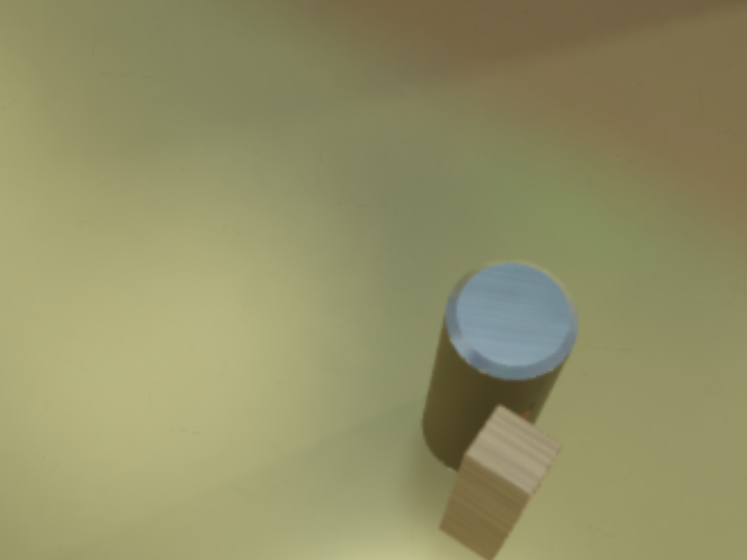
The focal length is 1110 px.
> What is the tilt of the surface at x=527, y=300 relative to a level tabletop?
0°
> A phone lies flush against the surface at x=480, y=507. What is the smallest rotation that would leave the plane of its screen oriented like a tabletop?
90°
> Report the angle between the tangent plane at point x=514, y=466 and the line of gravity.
89°
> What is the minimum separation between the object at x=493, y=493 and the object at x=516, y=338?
0.005 meters
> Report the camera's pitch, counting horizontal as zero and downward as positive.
62°
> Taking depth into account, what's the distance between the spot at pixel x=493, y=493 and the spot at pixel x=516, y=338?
0.065 meters
